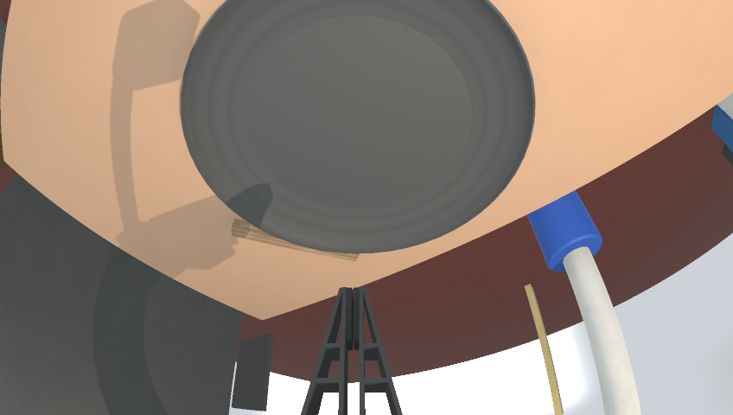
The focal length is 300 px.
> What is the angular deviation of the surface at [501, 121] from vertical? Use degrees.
68°.
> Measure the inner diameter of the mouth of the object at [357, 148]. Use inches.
10 inches.
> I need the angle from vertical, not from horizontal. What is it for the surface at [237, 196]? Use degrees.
55°.
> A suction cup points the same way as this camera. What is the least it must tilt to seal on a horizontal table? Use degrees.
48°.
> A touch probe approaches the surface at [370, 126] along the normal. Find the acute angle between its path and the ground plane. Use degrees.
90°.
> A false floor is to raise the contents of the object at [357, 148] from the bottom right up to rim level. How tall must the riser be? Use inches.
1 inch.
